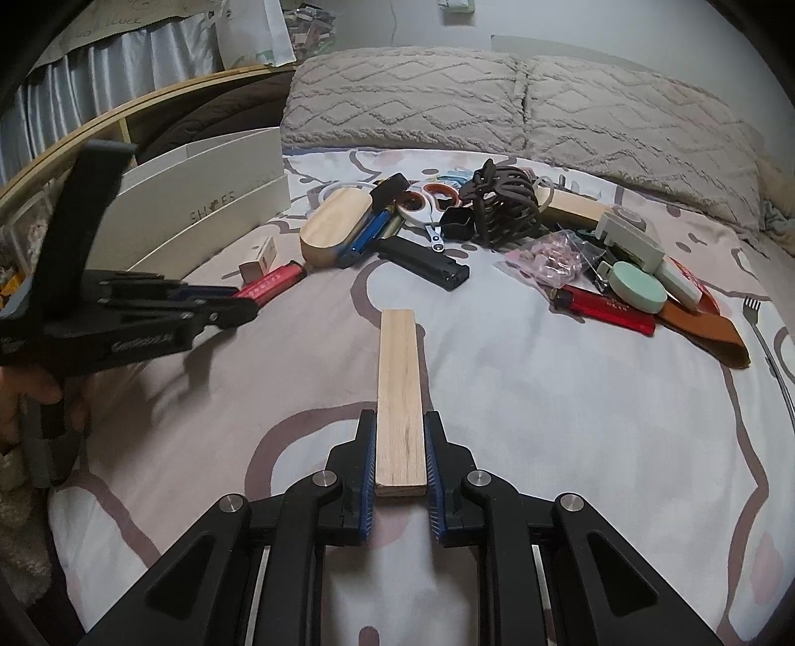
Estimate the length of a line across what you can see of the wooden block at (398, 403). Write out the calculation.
Physical span ≈ 1.7 cm
Edge pixels: (377, 403), (421, 403)
Apparent span = 421 − 377 = 44 px
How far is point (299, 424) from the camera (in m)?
0.129
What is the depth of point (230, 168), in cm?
26.0
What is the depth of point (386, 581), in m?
0.081
